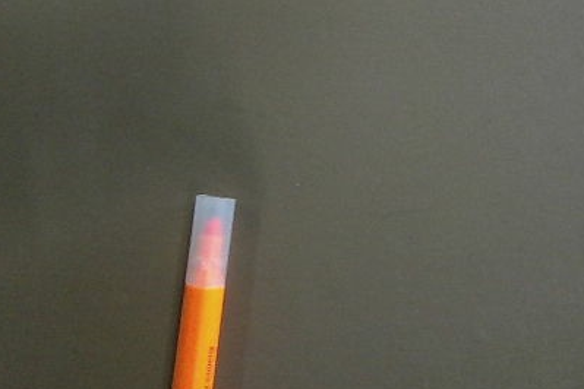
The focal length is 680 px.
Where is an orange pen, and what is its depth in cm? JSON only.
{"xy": [205, 281], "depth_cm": 27.7}
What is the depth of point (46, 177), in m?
0.278
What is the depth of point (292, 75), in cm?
29.4
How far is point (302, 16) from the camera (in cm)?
29.7
